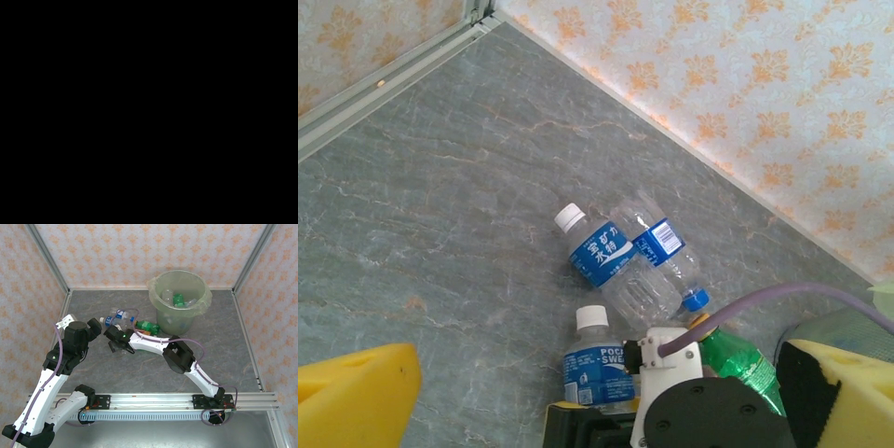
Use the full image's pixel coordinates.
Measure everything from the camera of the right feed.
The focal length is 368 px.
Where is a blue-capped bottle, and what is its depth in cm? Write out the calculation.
Pixel: (666, 257)
Endpoints: (623, 199), (707, 300)
Span in the image = √((707 − 623)² + (300 − 199)²) = 131 px
True span ≈ 15.7 cm
Distance = focal length × true span / span in the image = 368 × 15.7 / 131 = 44.1 cm
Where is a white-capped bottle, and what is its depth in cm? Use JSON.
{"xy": [597, 254], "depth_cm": 37.7}
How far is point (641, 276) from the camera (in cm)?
38.0
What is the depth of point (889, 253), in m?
0.650
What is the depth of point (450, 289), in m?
0.355
